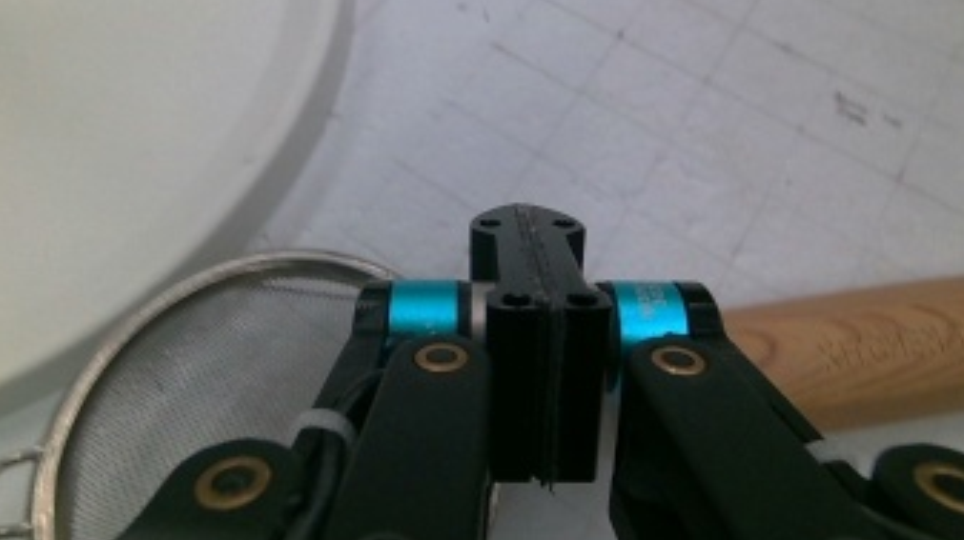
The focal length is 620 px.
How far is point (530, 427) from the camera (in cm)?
7.5
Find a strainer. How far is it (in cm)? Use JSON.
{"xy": [204, 372], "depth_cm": 11.0}
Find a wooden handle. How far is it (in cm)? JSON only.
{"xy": [905, 350], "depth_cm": 9.8}
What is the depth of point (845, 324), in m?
0.099
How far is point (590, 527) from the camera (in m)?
0.113
